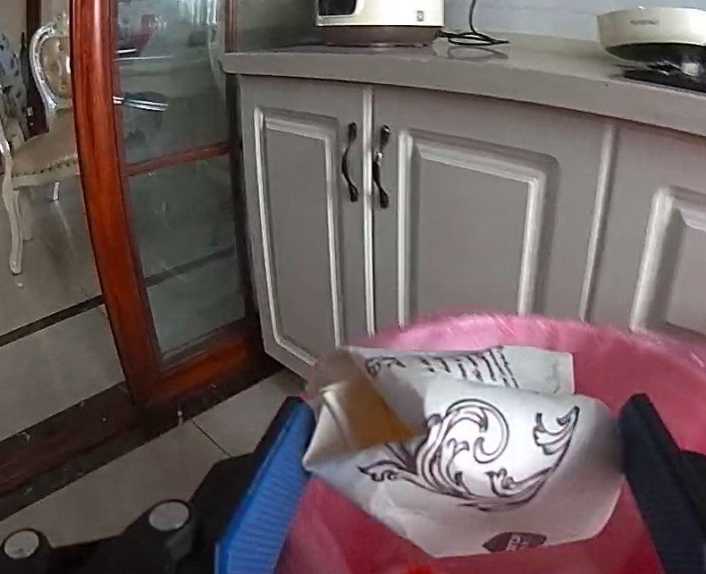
- Estimate how far the cream cooker at (381, 4) lies from point (220, 316) in the physical scene.
- 86.0 cm
- Estimate how far point (702, 216) lies from point (20, 494) in the physical scene.
- 138.5 cm
- Estimate how far point (233, 320) lies from point (698, 5) in the physical scene.
- 133.4 cm
- Estimate how far point (422, 9) lies from point (365, 401) in the physical scene.
- 110.1 cm
- Which is farther from the spot the photo was taken from, point (365, 401) or the cream cooker at (381, 4)?
- the cream cooker at (381, 4)
- Can you tell me whether point (698, 5) or point (220, 316) is closer to the camera?
- point (698, 5)
- Checking: how far is point (702, 216) from my camera right now?
- 50.0 cm
- Is point (422, 9) nearer the camera than point (233, 320) is?
- yes
